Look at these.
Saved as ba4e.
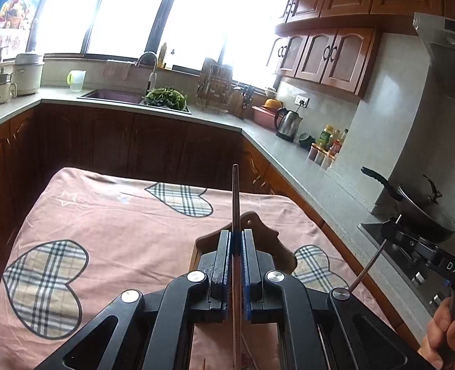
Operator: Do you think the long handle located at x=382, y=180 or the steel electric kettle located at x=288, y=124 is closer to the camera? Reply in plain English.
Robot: Measured from the camera, the closer of the long handle located at x=382, y=180 and the steel electric kettle located at x=288, y=124 is the long handle.
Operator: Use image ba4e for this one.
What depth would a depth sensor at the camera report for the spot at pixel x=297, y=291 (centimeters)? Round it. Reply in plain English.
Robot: The distance from the camera to the spot at pixel x=297, y=291 is 7cm.
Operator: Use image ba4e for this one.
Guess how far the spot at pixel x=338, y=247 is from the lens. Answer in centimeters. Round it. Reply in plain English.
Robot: Along the camera's viewing axis, the spot at pixel x=338, y=247 is 61cm out.
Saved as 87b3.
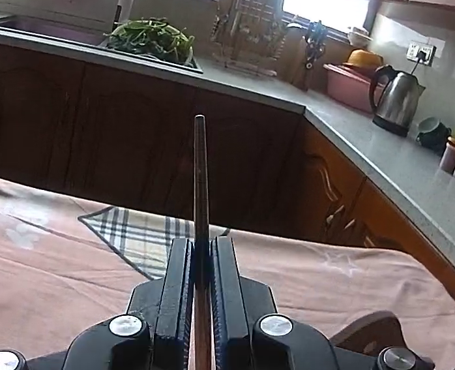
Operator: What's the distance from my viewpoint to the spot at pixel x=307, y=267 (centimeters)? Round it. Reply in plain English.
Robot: From the lens, the spot at pixel x=307, y=267 is about 52cm away.
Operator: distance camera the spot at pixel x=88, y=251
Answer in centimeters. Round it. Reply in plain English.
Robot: Relative to the camera, the spot at pixel x=88, y=251 sits at a depth of 41cm.
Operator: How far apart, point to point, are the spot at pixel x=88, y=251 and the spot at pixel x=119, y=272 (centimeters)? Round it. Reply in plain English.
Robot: The Euclidean distance from the spot at pixel x=88, y=251 to the spot at pixel x=119, y=272 measures 4cm.
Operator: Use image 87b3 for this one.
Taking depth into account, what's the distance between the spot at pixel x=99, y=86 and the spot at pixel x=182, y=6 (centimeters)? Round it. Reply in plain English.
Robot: The distance of the spot at pixel x=99, y=86 from the spot at pixel x=182, y=6 is about 66cm.
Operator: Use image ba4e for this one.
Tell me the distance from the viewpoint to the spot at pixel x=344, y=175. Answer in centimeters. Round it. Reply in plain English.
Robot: The depth of the spot at pixel x=344, y=175 is 98cm.
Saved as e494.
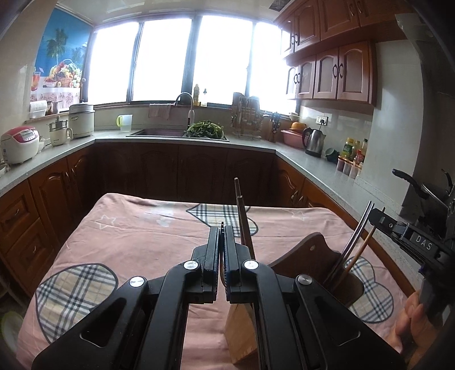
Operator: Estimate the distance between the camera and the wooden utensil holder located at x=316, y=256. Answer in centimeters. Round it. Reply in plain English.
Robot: In camera coordinates, the wooden utensil holder located at x=316, y=256 has a depth of 16cm.
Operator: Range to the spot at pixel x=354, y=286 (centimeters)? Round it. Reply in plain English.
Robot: Looking through the camera, the spot at pixel x=354, y=286 is about 14cm away.
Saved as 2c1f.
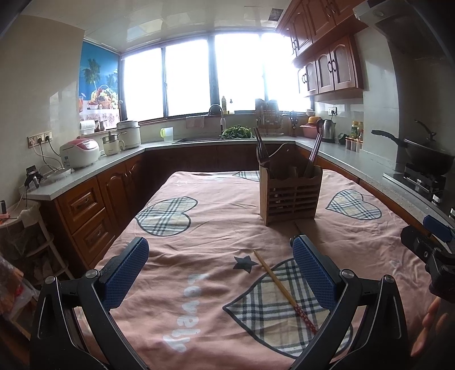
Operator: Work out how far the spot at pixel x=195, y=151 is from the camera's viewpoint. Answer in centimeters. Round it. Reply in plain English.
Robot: The distance between the lens and the spot at pixel x=195, y=151 is 157cm.
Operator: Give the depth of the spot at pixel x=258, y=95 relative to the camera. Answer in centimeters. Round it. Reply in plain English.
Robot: Measured from the camera, the spot at pixel x=258, y=95 is 201cm away.
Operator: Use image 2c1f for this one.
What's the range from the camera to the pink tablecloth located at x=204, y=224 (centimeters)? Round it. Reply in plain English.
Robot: Relative to the camera, the pink tablecloth located at x=204, y=224 sits at a depth of 42cm.
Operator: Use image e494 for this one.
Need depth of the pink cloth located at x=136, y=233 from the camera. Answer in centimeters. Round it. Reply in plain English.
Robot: Relative to the camera, the pink cloth located at x=136, y=233 sits at a depth of 37cm.
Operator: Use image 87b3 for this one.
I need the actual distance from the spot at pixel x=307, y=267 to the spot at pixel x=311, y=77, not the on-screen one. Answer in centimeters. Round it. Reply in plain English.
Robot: The spot at pixel x=307, y=267 and the spot at pixel x=311, y=77 are 134cm apart.
